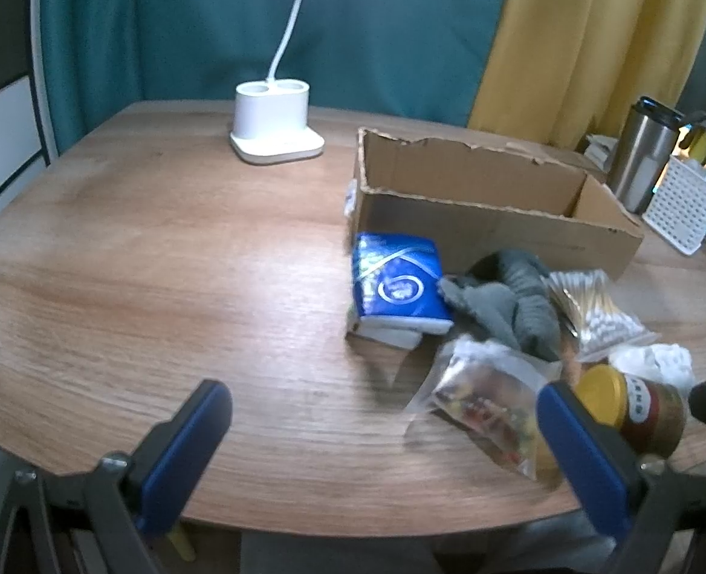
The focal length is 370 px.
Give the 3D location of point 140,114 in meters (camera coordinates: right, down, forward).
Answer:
(-0.349, -0.274, 0.480)

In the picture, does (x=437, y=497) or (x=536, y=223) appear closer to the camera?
(x=437, y=497)

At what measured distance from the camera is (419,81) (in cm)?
51.8

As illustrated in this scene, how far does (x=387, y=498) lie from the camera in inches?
6.25

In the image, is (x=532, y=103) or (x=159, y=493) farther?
(x=532, y=103)

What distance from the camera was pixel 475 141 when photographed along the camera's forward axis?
53.5 centimetres

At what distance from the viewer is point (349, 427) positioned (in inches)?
7.32

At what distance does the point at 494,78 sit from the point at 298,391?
0.56 m

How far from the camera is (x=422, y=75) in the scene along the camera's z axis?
50.9 cm

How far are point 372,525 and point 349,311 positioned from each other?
13.0cm

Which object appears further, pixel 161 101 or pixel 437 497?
pixel 161 101

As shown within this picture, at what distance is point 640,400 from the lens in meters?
0.15

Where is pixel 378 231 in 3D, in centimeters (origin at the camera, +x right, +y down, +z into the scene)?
(1.7, -3.8, 24.7)

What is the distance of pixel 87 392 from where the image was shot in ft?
0.56

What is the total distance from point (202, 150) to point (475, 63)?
42.9 centimetres

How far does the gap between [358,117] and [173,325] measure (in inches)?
17.72

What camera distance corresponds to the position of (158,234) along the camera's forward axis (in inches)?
10.93

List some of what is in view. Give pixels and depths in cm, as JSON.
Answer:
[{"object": "wooden table", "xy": [142, 277], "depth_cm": 24.1}, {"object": "tissue pack", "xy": [396, 283], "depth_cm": 20.9}, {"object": "can", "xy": [638, 404], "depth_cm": 14.6}, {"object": "snack bag", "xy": [481, 404], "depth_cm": 16.7}]
